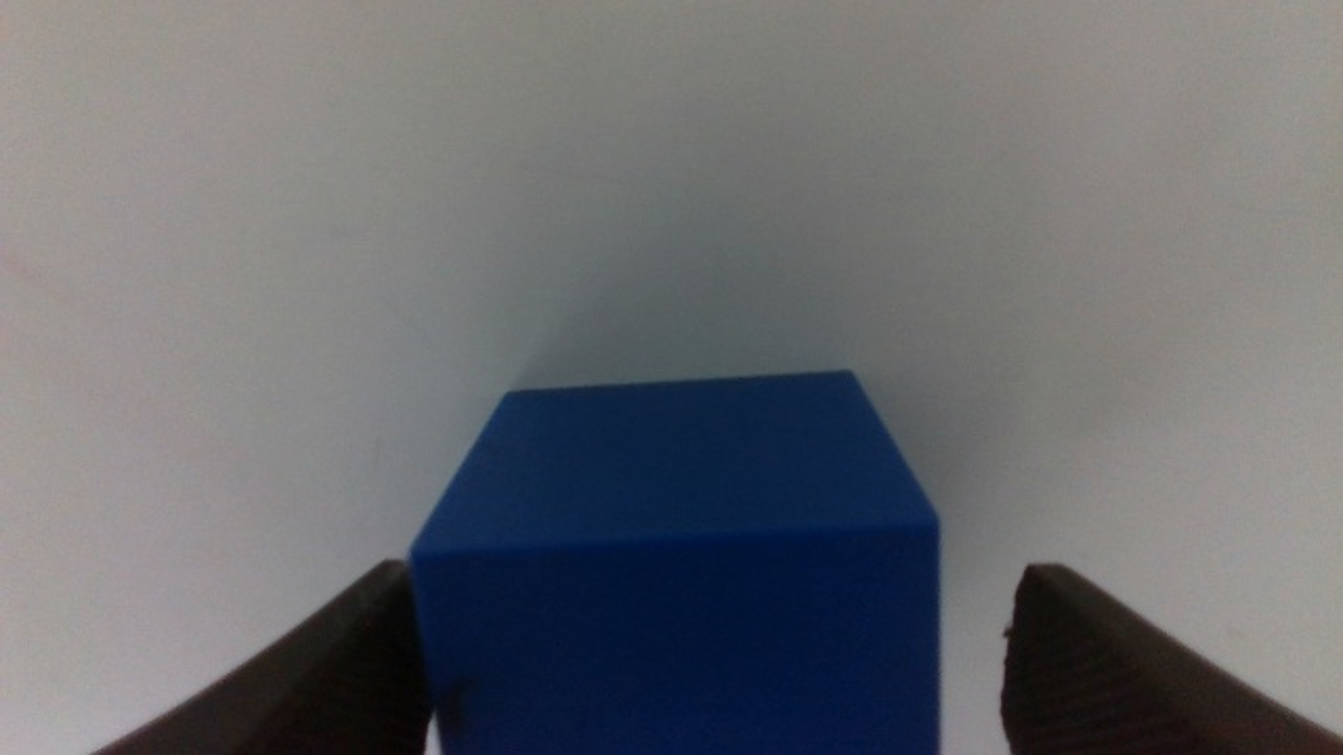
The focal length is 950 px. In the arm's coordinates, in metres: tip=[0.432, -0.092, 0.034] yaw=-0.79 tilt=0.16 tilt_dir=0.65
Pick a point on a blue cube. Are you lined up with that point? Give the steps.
Blue cube: at (672, 556)
Spot straight below the gripper: (716, 638)
Offset right in the picture ≈ -0.006 m
Offset up in the picture ≈ 0.020 m
Picture right, in the arm's axes = (cos(yaw), sin(yaw)) = (cos(-0.79), sin(-0.79)) = (0.704, -0.710)
Picture up, in the arm's axes = (-sin(yaw), cos(yaw)) = (0.710, 0.704)
Move = offset right · picture right + offset up · picture up = -0.006 · (0.704, -0.710) + 0.020 · (0.710, 0.704) = (0.010, 0.018) m
Goal = tip + move = (0.432, -0.092) + (0.010, 0.018) = (0.442, -0.074) m
Length of the move = √(0.010² + 0.018²) = 0.021 m
Lined up (within 0.02 m)? 0.021 ≥ 0.02, so no
